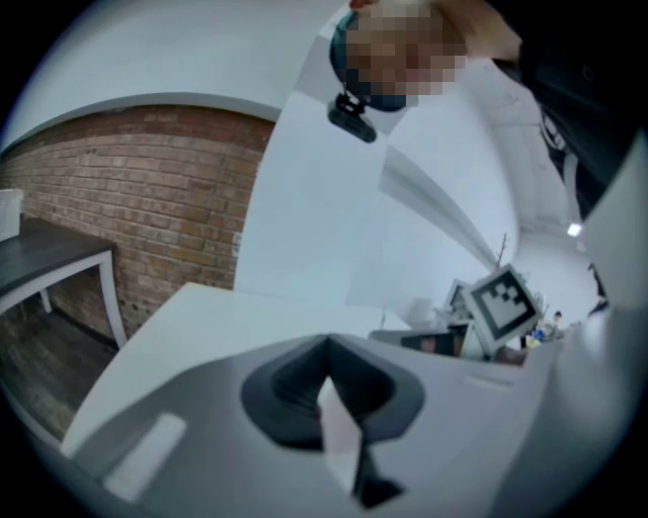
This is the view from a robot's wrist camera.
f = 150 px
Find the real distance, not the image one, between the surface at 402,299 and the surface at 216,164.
131.5 cm
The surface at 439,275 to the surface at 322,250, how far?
119.6 cm
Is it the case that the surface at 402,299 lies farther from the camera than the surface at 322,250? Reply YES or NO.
YES
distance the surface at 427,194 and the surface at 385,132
58.1 cm
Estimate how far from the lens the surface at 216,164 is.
47.8 cm
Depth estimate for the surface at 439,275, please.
113.7 cm
